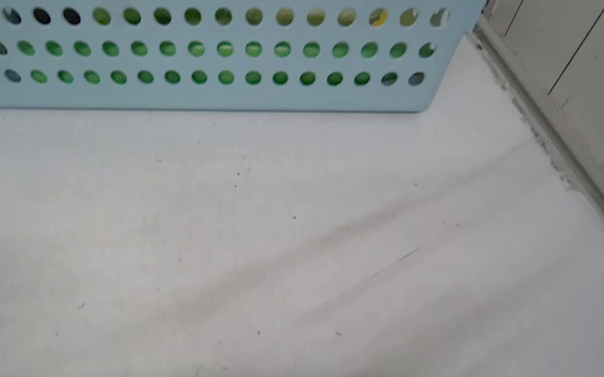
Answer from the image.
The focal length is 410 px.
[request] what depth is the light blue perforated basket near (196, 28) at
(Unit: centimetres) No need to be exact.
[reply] Roughly 21 centimetres.
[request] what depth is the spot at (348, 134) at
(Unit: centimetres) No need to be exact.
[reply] Roughly 24 centimetres.
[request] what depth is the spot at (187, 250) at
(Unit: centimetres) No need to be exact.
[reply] Roughly 18 centimetres.
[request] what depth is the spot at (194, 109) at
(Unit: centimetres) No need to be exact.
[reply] Roughly 24 centimetres.
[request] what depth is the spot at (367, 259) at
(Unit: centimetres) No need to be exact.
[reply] Roughly 19 centimetres.
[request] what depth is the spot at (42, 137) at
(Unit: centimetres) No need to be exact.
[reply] Roughly 22 centimetres.
